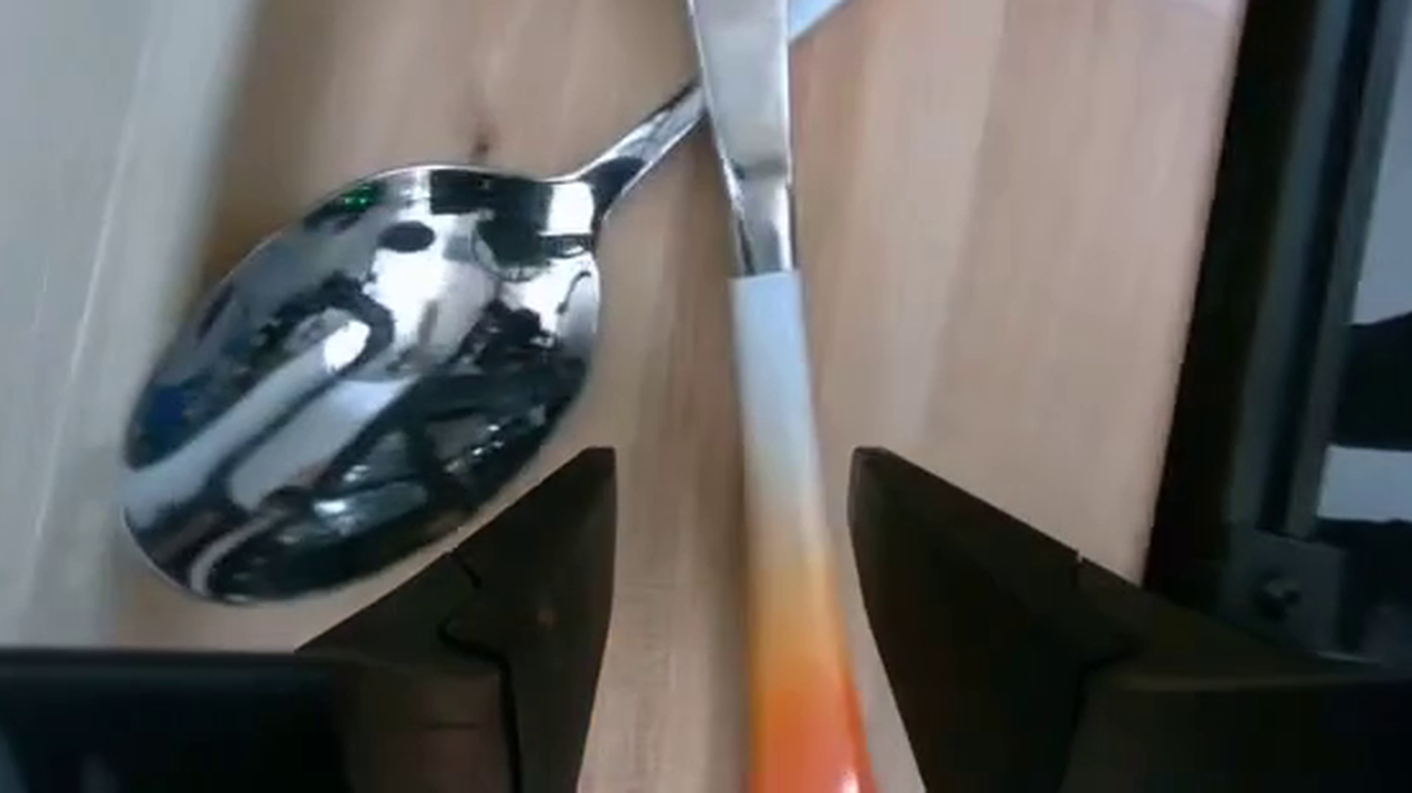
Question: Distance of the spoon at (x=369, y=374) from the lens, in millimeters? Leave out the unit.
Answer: 102

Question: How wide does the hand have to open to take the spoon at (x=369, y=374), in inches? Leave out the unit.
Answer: 1.7

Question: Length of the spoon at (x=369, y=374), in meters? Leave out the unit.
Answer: 0.072

